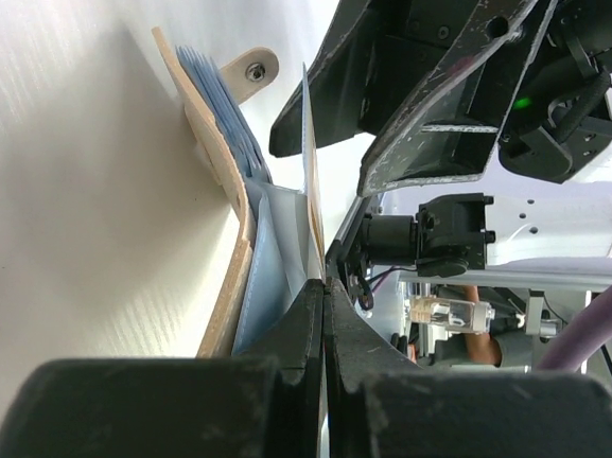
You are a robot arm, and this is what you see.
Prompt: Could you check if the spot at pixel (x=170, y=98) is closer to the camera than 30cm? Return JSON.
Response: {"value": true}

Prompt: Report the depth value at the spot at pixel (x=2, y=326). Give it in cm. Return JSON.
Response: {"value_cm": 11.3}

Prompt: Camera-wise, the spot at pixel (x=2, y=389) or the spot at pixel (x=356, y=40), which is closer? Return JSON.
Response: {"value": "spot at pixel (x=2, y=389)"}

